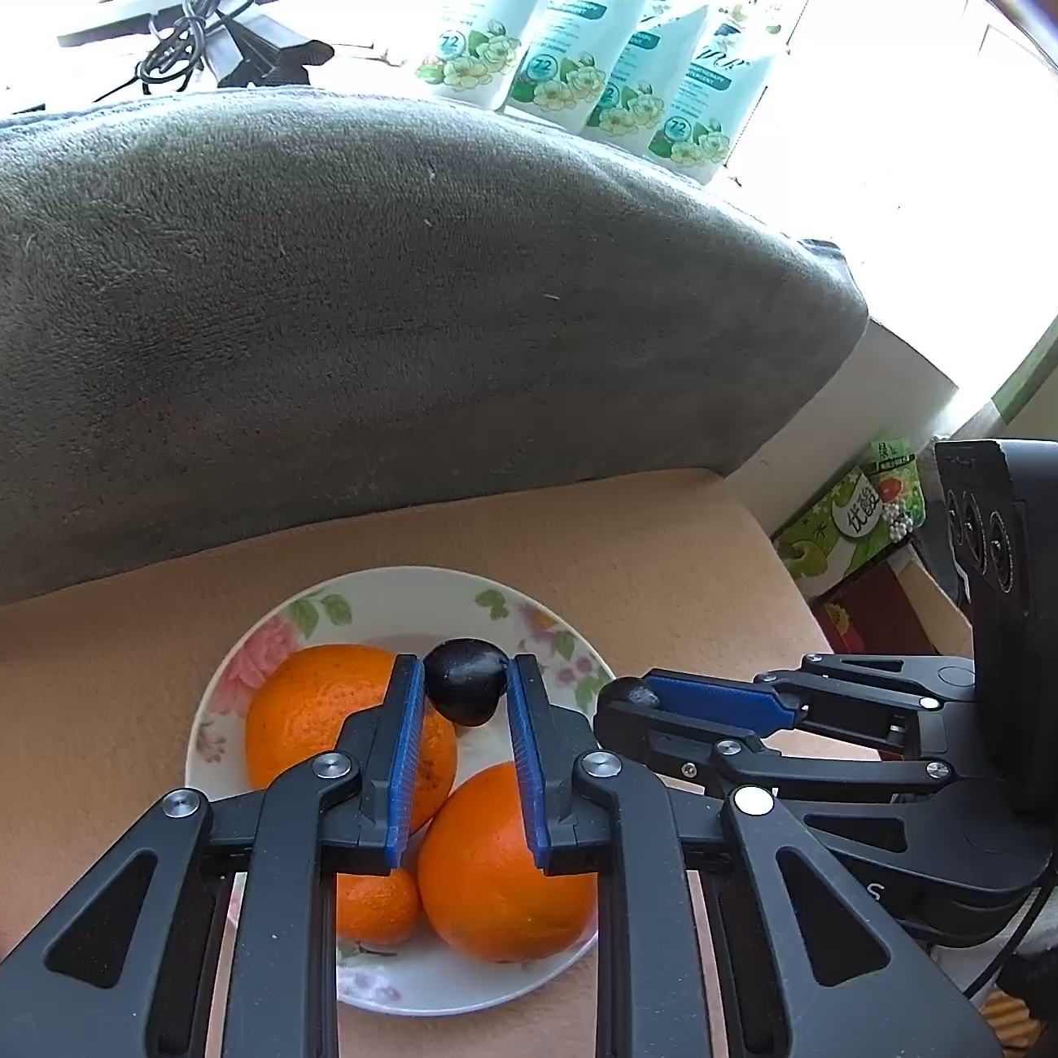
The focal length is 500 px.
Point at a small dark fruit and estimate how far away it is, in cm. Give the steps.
Pixel: (466, 692)
Edge pixels: (466, 638), (466, 727)
Size in the image = 727 − 638 = 89 px
True size ≈ 2.3 cm
Depth = focal length × true size / size in the image = 500 × 2.3 / 89 = 12.9 cm
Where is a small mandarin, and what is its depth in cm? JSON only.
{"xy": [378, 904], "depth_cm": 12.1}
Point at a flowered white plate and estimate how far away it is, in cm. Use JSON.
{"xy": [393, 583], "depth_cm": 20.7}
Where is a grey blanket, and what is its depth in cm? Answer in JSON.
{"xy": [330, 309], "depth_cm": 13.0}
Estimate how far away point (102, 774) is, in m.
0.15
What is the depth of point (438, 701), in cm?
12.2
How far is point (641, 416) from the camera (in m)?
0.25
